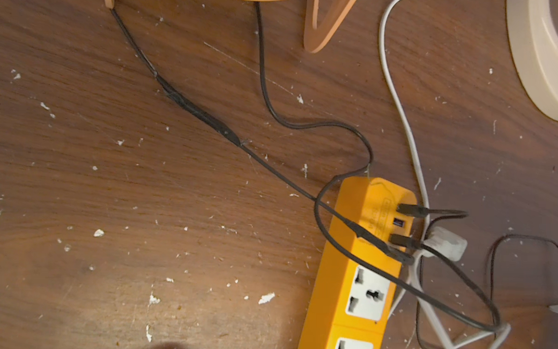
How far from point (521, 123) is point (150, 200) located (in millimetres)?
385

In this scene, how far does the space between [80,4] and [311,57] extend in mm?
163

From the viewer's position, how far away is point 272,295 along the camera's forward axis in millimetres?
242

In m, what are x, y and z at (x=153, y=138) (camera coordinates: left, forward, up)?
(0.084, 0.198, 0.022)

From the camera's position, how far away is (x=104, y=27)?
18.3cm

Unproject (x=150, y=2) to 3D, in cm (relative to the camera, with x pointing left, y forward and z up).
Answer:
(8.5, 19.7, 10.5)

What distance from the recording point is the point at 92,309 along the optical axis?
0.177 meters

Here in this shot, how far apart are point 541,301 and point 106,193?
471 millimetres

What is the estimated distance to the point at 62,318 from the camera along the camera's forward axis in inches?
6.62

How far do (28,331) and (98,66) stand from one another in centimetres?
15.0

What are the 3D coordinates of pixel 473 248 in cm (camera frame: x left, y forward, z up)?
(-19.3, 34.0, -6.9)

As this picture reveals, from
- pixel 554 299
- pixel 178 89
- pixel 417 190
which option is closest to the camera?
pixel 178 89

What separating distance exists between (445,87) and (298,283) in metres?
0.221

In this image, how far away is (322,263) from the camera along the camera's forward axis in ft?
0.835

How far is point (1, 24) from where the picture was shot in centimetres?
15.5

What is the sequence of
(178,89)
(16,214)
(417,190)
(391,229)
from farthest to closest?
(417,190)
(391,229)
(178,89)
(16,214)

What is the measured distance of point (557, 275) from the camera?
40.6 centimetres

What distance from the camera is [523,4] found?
0.327 meters

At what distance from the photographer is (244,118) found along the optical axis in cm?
23.2

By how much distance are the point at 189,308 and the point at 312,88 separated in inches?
7.10

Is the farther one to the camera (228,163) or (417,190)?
(417,190)

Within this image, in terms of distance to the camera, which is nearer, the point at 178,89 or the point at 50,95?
the point at 50,95
